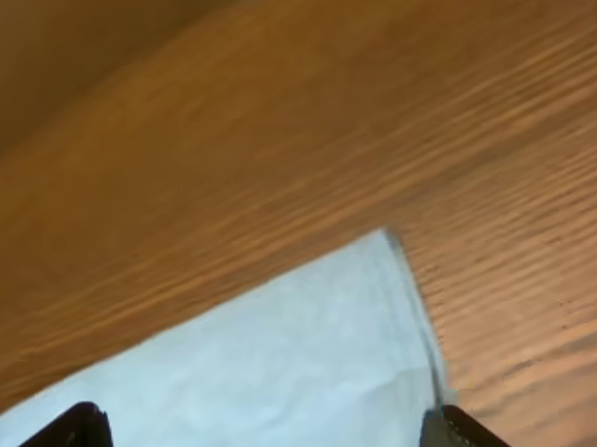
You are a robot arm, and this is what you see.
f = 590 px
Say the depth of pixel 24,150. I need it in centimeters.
Its depth is about 38.5 cm.
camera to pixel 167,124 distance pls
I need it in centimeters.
I'd say 33.9 cm.
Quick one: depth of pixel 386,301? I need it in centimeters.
Looks like 25.2 cm.
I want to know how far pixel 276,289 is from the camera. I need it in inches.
The depth is 10.8 in.
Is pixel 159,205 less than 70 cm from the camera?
yes
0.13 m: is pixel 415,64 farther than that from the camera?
yes
